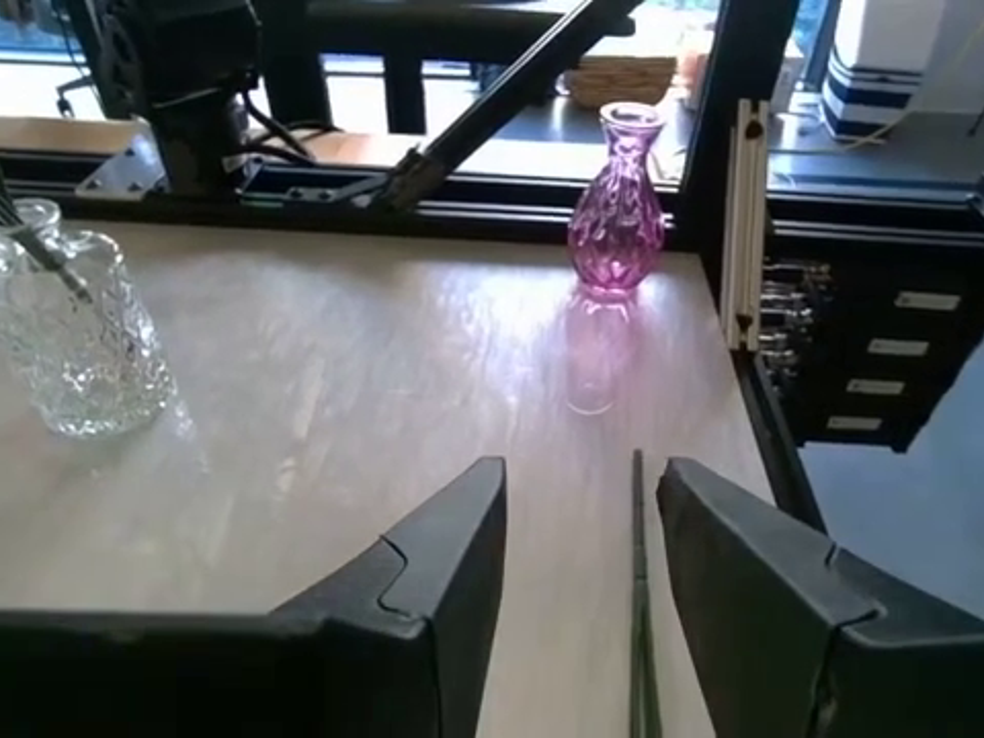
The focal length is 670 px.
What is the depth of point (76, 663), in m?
0.036
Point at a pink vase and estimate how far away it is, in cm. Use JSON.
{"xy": [616, 228], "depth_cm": 41.5}
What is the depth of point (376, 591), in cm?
6.4
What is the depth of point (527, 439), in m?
0.344
